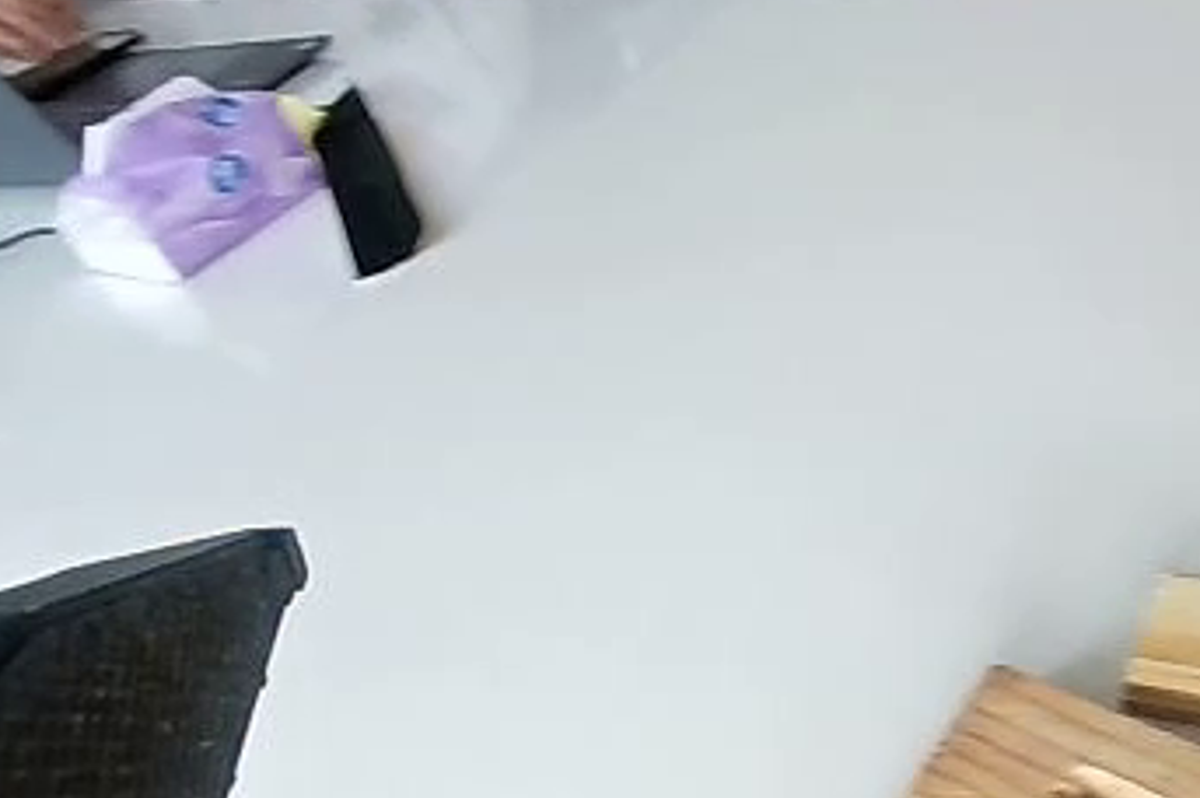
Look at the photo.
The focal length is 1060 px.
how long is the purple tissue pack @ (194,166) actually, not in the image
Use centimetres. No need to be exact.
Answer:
Approximately 15cm.
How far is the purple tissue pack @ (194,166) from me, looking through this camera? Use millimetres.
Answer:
Its depth is about 588mm.
